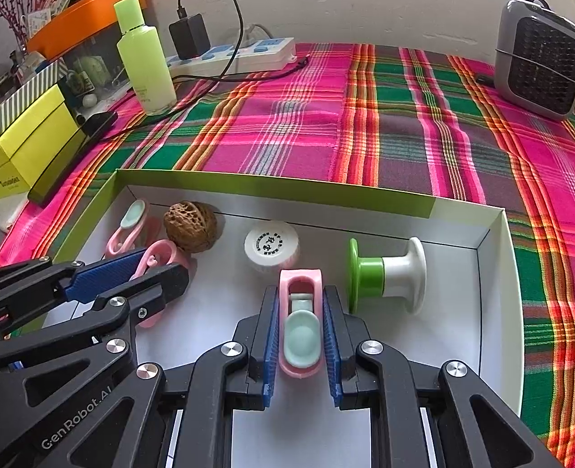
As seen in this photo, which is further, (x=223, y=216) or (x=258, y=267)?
(x=223, y=216)

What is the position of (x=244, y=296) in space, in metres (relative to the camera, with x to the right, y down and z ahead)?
(-0.022, 0.032, 0.139)

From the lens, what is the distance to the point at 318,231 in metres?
0.153

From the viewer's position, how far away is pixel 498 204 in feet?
0.476

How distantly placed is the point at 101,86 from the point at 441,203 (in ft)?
1.922

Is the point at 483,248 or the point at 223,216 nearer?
the point at 483,248

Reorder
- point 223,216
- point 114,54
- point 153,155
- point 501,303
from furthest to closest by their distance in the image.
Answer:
1. point 114,54
2. point 153,155
3. point 223,216
4. point 501,303

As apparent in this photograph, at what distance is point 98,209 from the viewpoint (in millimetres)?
159

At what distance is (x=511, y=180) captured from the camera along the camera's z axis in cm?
15.5

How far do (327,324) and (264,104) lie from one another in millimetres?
222

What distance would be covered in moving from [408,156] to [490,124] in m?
0.115

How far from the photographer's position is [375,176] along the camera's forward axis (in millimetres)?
174

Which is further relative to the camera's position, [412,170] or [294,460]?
[412,170]

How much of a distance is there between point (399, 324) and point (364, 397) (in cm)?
6.0

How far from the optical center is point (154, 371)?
0.067 metres

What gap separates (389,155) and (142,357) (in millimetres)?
205

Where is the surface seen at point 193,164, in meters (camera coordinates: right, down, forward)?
(-0.076, -0.055, 0.209)

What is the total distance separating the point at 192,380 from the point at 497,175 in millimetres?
221

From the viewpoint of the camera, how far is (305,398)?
105mm

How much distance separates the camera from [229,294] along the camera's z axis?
140 mm

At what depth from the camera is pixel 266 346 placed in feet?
0.271

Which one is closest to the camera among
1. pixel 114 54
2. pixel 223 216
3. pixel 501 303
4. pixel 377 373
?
pixel 377 373

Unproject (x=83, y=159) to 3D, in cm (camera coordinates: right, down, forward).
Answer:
(-25.2, -8.9, 26.5)
